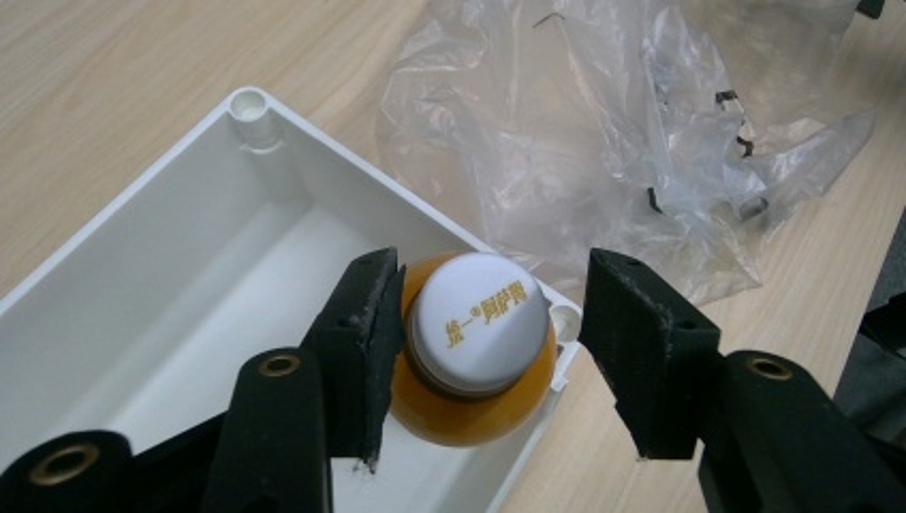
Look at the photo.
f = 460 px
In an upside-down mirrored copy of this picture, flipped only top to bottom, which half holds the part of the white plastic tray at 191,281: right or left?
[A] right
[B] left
[B]
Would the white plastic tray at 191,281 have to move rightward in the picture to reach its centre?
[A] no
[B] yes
[B]
